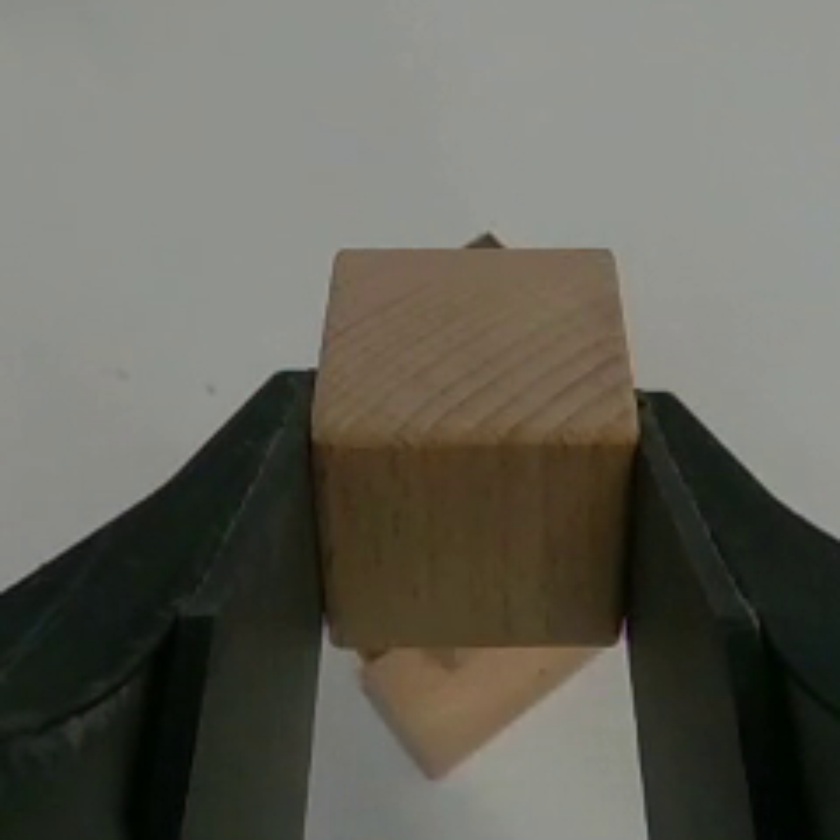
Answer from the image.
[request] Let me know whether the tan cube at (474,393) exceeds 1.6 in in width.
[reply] No.
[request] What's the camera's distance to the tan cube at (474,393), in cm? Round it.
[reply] 13
